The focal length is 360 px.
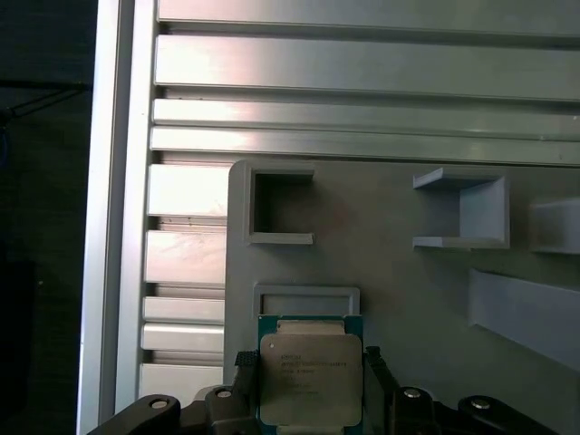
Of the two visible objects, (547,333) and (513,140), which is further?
(513,140)

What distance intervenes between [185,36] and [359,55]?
107 millimetres

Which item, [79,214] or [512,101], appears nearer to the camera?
[512,101]

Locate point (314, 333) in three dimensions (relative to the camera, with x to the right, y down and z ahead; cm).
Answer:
(1.1, 4.7, 15.1)

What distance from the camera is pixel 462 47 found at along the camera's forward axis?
21.8 cm

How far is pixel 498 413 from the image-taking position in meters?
0.102

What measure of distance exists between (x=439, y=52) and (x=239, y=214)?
15.7 centimetres

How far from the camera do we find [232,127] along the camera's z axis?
0.220m

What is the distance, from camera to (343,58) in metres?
0.218

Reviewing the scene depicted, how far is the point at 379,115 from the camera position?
0.716 ft

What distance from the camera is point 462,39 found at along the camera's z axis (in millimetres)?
221

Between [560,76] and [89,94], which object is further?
[89,94]

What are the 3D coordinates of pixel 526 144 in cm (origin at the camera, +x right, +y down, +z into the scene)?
(14.5, -4.7, 21.6)

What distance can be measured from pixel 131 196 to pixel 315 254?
11.6cm

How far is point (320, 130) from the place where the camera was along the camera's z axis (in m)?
0.218

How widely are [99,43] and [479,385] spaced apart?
306mm

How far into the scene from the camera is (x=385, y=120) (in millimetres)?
218

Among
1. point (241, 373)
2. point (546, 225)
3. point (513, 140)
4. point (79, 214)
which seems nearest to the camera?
point (241, 373)

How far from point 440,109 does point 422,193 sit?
5.5 centimetres

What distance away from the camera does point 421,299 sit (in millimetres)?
207

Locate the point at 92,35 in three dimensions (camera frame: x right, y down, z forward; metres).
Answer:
(-0.603, -0.573, 1.098)

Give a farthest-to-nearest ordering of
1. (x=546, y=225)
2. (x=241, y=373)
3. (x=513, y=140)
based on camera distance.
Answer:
(x=513, y=140) > (x=546, y=225) > (x=241, y=373)

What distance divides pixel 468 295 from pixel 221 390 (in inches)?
6.15
